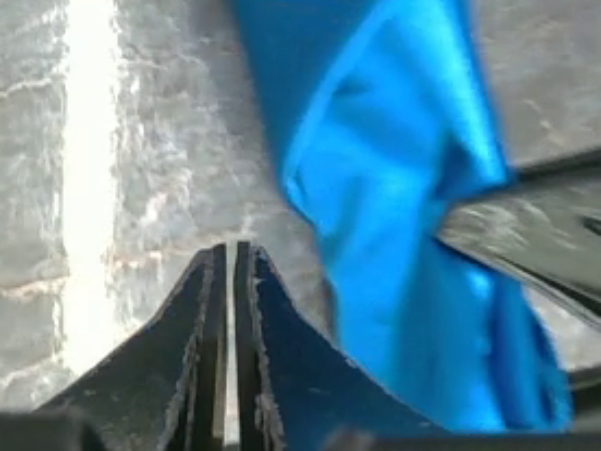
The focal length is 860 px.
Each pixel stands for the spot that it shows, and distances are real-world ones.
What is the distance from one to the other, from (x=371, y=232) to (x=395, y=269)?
0.044ft

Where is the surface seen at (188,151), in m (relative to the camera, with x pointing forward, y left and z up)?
(0.247, 0.033, 0.022)

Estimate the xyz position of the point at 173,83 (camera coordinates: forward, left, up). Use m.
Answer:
(0.238, 0.036, 0.040)

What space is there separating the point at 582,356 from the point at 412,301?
15.0 cm

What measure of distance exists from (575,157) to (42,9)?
147mm

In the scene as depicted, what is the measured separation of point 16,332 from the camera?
0.239 m

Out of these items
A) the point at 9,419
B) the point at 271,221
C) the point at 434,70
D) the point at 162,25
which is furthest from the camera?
the point at 271,221

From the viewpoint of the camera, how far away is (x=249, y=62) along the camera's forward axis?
24.6 centimetres

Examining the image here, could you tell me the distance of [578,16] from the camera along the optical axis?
0.305m

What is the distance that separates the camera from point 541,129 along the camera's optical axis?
31.5cm

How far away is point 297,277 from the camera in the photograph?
0.281 m

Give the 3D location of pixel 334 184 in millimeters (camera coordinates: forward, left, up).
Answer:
(237, -9, 12)

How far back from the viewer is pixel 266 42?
0.722ft

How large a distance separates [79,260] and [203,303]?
0.436 feet

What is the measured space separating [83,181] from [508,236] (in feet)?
0.381

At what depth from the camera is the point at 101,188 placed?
237mm

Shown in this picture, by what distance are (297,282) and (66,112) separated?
9.7 centimetres

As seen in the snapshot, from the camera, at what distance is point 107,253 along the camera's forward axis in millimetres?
245

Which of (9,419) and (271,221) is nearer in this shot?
(9,419)

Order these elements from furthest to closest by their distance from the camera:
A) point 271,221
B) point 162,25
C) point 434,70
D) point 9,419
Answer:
point 271,221
point 162,25
point 434,70
point 9,419

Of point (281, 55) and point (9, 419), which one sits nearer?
point (9, 419)

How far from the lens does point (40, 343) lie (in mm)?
244
